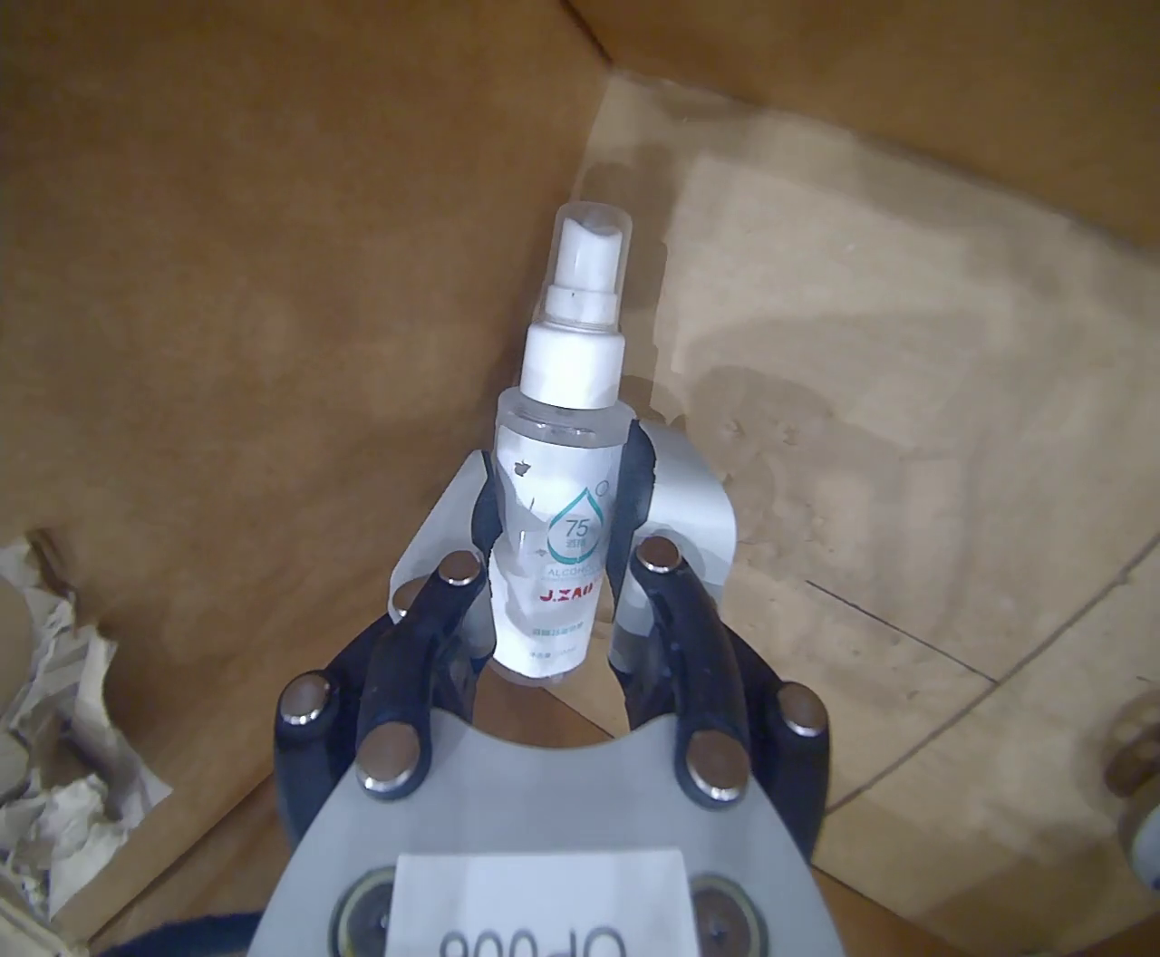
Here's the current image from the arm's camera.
How wide must the gripper open to fit around the bottle seen at x=562, y=430, in centimetres? Format: JSON
=> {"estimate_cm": 3.3}
How long would the bottle seen at x=562, y=430 be if I held it up to a ruler, in centimetres? Format: JSON
=> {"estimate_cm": 13.2}
Camera distance of the small round silver metal disc seen at x=304, y=699, in centimetres? Format: JSON
=> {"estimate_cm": 6.8}
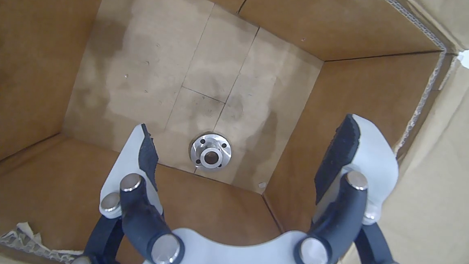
How wide must the gripper open to fit around the metal bushing seen at x=210, y=151, in centimetres? Format: JSON
=> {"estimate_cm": 5.5}
Camera distance of the metal bushing seen at x=210, y=151, in centimetres? Format: JSON
=> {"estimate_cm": 26.2}
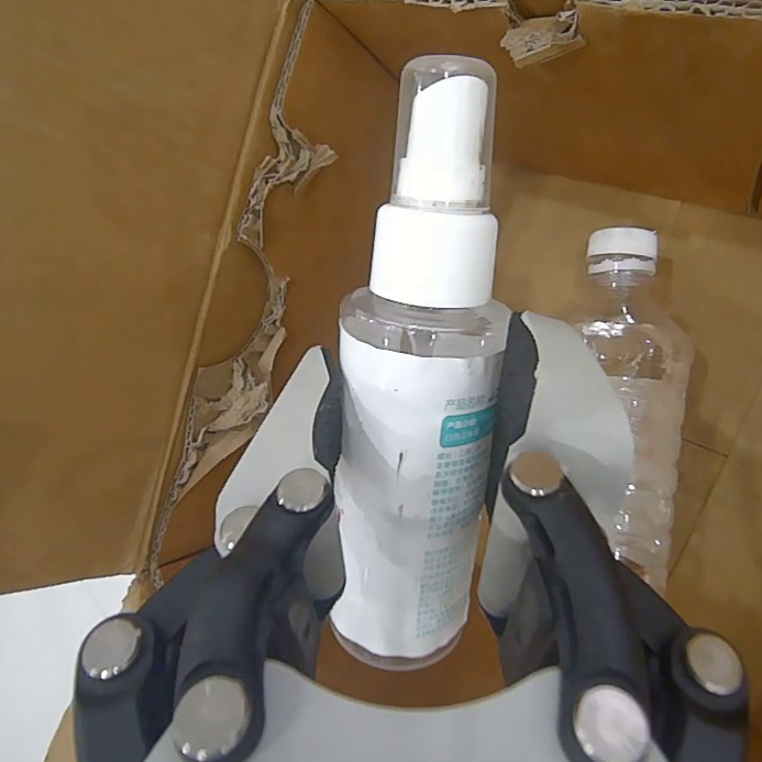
Camera distance of the box seen at x=55, y=213, in centimetres? Format: JSON
=> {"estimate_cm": 14.6}
